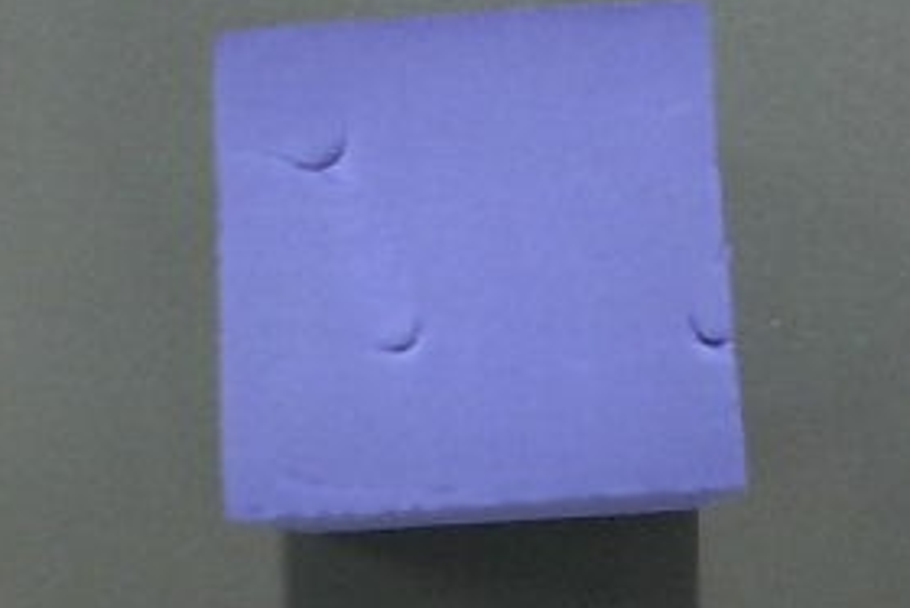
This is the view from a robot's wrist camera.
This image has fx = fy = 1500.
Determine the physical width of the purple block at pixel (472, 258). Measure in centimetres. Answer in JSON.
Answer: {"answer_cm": 6.0}
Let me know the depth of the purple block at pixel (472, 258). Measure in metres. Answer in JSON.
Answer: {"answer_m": 0.178}
